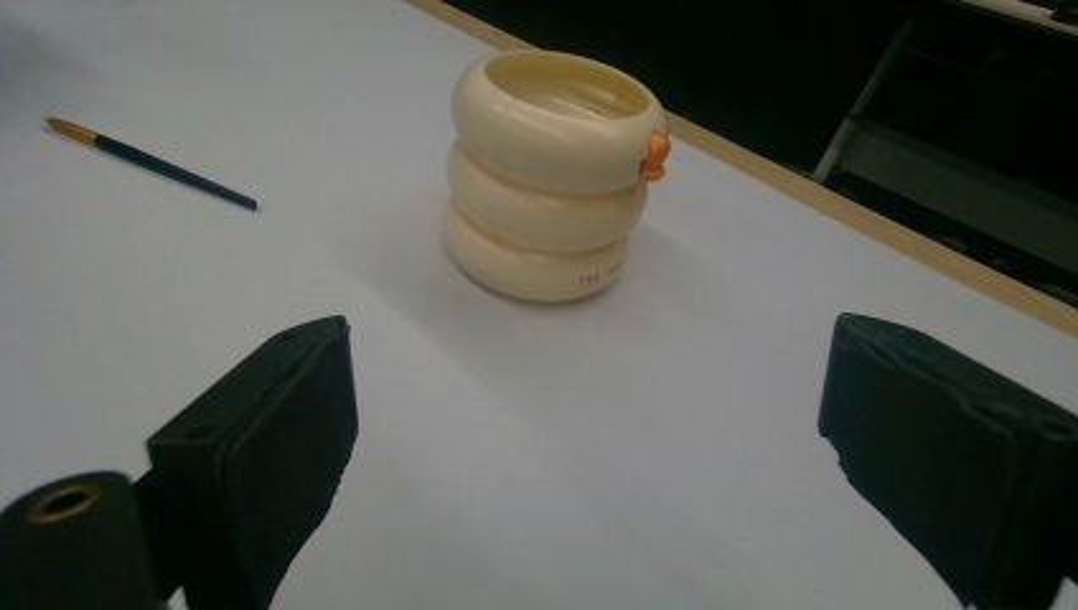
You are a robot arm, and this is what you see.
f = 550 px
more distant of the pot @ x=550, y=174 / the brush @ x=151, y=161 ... the brush
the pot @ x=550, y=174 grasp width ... 0.096 m
